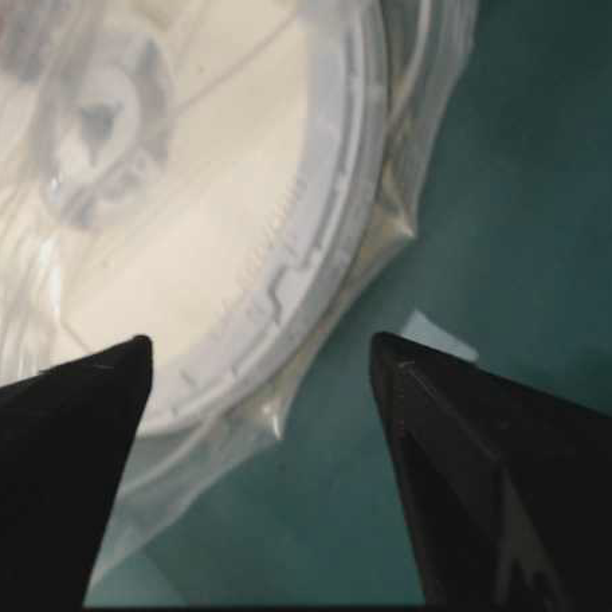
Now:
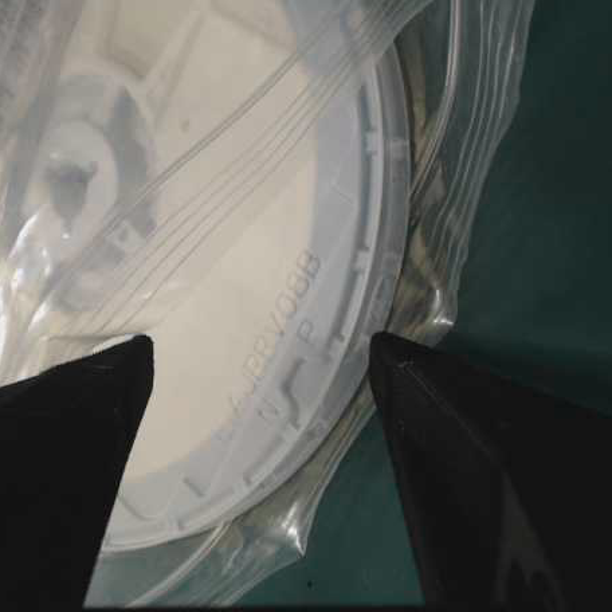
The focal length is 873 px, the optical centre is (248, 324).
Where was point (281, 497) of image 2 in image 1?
[263, 390]
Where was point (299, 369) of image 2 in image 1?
[283, 276]
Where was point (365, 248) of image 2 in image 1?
[344, 173]
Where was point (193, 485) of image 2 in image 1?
[188, 376]
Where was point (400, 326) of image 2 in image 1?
[369, 240]
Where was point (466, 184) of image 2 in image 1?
[430, 121]
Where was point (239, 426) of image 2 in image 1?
[230, 325]
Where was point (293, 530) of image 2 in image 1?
[272, 418]
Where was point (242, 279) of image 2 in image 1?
[240, 200]
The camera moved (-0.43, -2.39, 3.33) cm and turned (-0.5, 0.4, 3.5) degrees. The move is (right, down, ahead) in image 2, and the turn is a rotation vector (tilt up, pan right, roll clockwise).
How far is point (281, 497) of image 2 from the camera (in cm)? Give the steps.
Match in image 1: (263, 390)
Lens distortion: small
Without the rotation = (263, 390) rotated by (0.5, -0.4, -3.5) degrees = (261, 381)
Disparity in y = 381 − 497 = -116 px
Pixels from centre = 381 − 324 = 57 px
Depth = (focal length × move down − pixels from centre × move ahead) / disparity = (873 × (-2.39) − 57 × 3.33) / (-116) = (-2086.47 − 189.81) / (-116) = -2276.28 / (-116) = 19.6 cm
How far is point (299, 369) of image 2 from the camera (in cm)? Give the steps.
Match in image 1: (283, 276)
Lens distortion: small
Without the rotation = (283, 276) rotated by (0.5, -0.4, -3.5) degrees = (274, 267)
Disparity in y = 267 − 369 = -102 px
Pixels from centre = 267 − 324 = -57 px
Depth = (focal length × move down − pixels from centre × move ahead) / disparity = (873 × (-2.39) − (-57) × 3.33) / (-102) = (-2086.47 − (-189.81)) / (-102) = -1896.66 / (-102) = 18.6 cm
